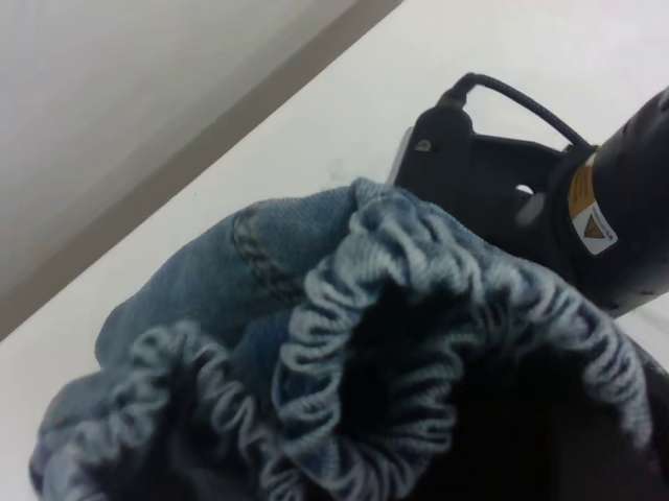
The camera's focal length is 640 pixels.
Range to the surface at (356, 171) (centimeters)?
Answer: 43
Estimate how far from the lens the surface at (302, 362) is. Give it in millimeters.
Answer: 114
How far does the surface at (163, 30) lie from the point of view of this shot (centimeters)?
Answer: 40
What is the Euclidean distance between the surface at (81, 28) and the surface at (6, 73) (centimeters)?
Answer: 5
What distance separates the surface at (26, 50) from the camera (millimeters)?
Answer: 327
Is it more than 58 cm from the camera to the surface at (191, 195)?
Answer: no
